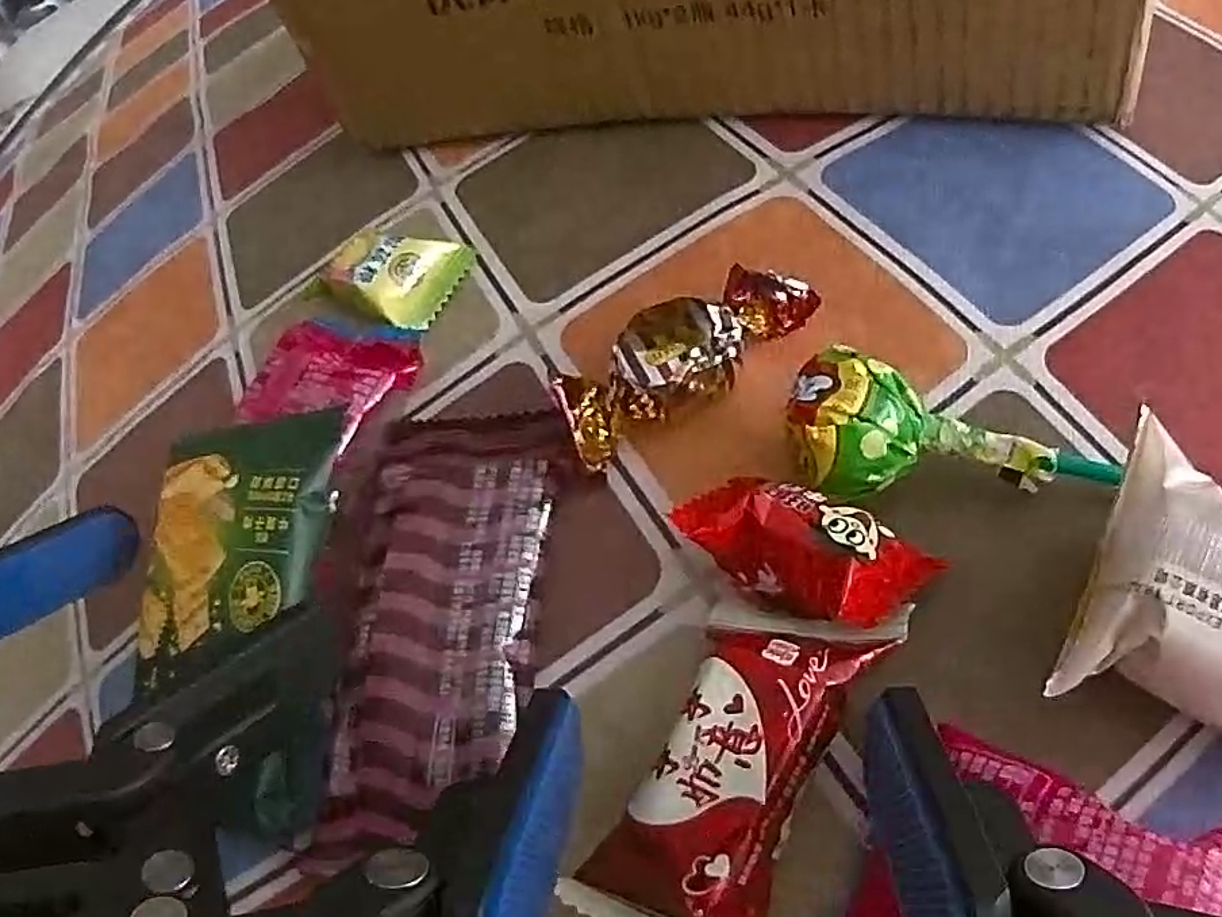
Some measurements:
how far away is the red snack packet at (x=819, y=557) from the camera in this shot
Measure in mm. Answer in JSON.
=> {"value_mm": 127}
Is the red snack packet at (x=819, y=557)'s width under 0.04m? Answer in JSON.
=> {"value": true}
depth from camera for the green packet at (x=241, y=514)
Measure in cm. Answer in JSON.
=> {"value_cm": 14.5}
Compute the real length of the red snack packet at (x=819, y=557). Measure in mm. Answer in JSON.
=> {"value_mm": 40}
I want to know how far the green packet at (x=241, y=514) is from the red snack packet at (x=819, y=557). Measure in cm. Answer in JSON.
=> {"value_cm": 11.2}
